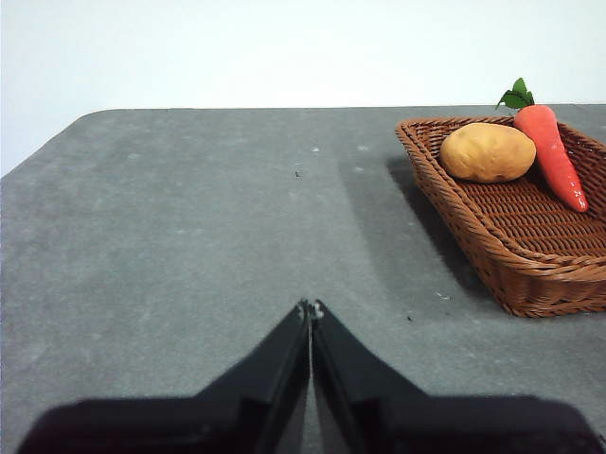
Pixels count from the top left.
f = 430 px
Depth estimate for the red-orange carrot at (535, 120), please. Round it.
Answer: Around 46 centimeters.
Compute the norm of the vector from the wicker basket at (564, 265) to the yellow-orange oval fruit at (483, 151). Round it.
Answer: About 21 centimeters, straight-line.
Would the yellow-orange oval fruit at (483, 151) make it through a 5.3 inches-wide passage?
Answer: yes
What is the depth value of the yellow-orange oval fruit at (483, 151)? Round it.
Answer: Depth: 43 centimeters.
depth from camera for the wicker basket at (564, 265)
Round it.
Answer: It's about 25 centimeters away.
